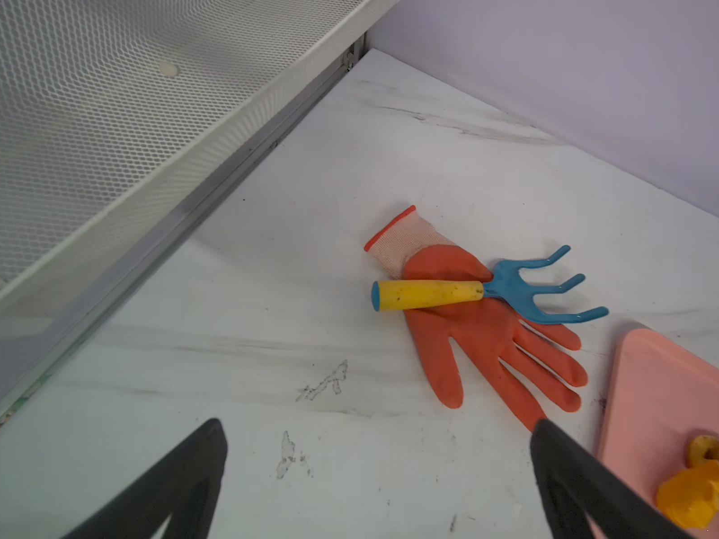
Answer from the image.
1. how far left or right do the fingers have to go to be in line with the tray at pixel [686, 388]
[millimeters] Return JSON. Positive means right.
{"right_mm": 286}
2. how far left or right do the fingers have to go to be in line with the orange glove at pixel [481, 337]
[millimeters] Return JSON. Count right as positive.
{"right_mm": 86}
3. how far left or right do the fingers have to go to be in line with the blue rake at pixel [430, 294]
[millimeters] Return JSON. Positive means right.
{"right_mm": 42}
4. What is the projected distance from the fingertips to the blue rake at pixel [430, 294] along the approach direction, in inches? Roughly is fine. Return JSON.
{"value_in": 6}
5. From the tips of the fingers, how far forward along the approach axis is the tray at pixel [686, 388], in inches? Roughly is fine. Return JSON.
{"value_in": 6}
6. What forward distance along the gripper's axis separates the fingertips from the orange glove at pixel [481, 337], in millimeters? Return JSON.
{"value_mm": 146}
